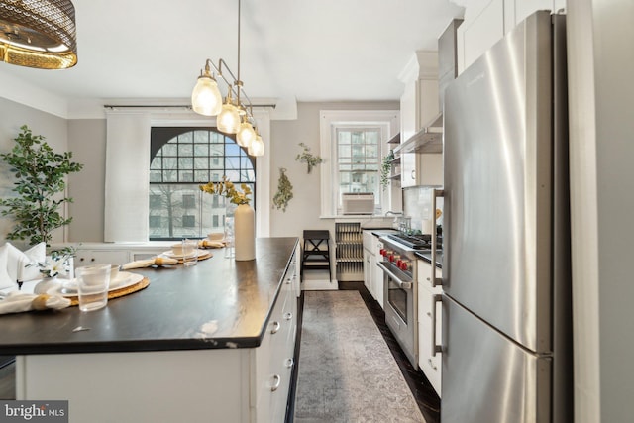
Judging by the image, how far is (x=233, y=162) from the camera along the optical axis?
396 cm

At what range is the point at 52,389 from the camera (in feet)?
2.06

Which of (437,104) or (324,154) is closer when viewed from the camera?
(437,104)

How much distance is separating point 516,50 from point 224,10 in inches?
82.0

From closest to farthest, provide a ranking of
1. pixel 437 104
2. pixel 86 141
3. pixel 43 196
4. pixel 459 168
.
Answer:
1. pixel 459 168
2. pixel 437 104
3. pixel 43 196
4. pixel 86 141

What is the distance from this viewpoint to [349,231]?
3812 mm

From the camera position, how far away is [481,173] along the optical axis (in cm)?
95

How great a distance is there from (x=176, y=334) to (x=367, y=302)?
2900mm

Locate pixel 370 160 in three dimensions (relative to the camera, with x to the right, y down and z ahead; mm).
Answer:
(812, -760, 3930)

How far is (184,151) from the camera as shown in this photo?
13.0 ft

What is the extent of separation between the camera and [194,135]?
13.0ft

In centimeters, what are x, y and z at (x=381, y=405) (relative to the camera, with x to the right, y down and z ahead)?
(39, 117, 157)

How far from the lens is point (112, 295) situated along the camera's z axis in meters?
0.93

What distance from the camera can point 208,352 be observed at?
2.13 ft

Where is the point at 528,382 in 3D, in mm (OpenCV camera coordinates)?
(625, 506, 772)

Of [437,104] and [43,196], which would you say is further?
[43,196]

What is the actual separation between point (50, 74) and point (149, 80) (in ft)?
3.58

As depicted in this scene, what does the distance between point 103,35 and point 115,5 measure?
1.69 ft

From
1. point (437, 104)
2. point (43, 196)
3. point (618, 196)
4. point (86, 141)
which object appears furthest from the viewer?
point (86, 141)

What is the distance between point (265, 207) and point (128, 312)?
299cm

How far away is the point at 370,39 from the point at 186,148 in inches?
118

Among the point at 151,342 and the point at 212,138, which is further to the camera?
the point at 212,138

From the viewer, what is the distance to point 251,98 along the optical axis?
12.3ft
